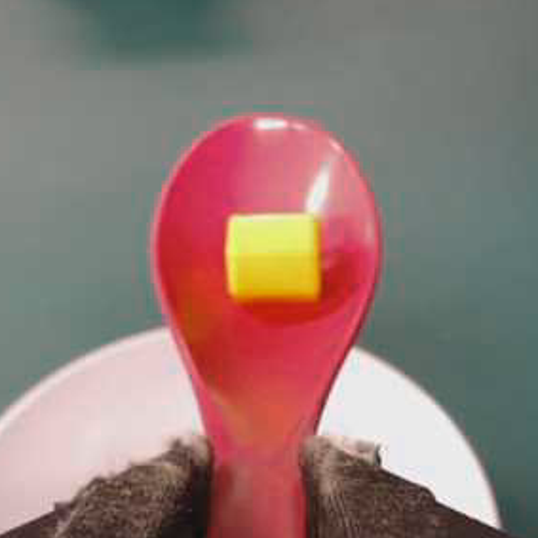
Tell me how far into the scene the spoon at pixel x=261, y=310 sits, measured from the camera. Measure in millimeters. 176 millimeters
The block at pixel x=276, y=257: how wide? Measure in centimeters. 1.4 centimeters
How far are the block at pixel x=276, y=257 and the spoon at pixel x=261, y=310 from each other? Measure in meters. 0.008 meters
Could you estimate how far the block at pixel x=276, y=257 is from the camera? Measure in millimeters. 177 millimeters
